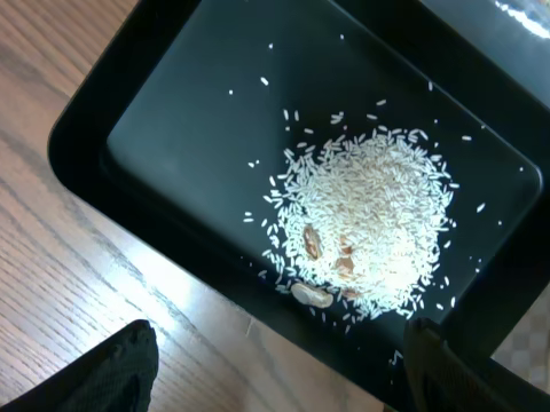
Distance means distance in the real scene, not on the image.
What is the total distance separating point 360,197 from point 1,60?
0.233 meters

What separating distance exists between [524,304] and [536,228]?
0.055 metres

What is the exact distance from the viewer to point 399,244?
24.1 cm

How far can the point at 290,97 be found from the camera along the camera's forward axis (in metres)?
0.229

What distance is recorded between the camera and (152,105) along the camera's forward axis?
0.226m

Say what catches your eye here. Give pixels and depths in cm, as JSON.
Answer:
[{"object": "black tray", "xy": [173, 127], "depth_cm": 22.9}]

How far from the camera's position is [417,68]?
230 millimetres

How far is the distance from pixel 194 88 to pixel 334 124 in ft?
0.290

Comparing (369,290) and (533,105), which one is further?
(369,290)

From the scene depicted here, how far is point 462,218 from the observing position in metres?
0.243

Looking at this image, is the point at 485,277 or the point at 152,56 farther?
the point at 485,277

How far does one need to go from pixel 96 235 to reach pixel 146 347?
0.167m

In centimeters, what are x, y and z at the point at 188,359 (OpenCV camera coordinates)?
(-5.8, 10.4, 24.9)

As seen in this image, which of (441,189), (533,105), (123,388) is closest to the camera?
(123,388)

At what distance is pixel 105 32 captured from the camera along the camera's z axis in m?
0.222

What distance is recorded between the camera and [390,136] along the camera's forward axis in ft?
0.769

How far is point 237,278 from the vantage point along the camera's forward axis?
23.1 cm

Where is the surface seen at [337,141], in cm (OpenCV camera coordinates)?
(3.9, -4.1, 23.3)
